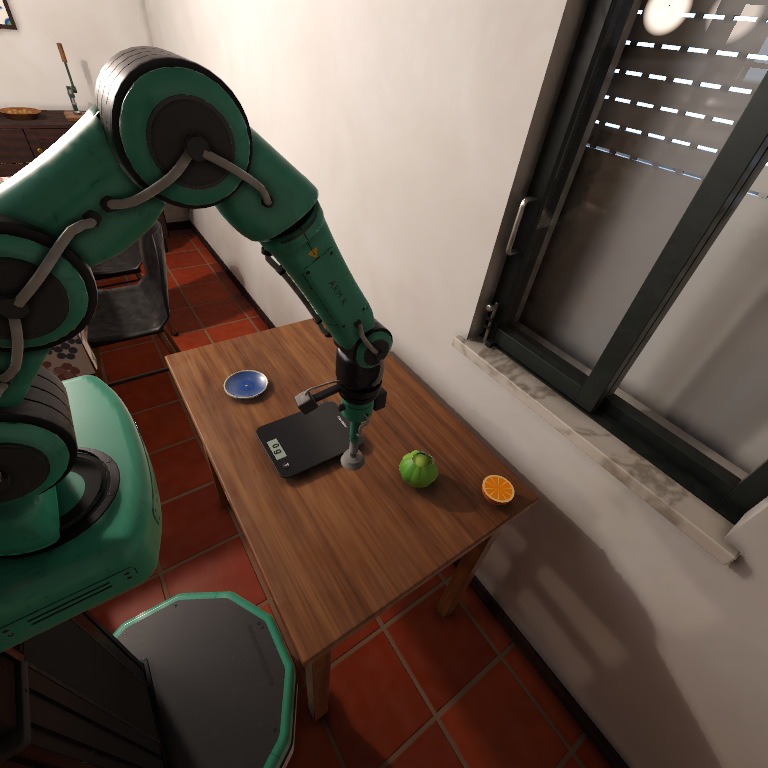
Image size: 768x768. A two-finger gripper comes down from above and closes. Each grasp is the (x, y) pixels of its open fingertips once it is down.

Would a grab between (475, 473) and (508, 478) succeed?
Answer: No

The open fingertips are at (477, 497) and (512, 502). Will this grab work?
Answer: Yes

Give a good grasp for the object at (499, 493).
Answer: [[476, 485], [513, 505]]

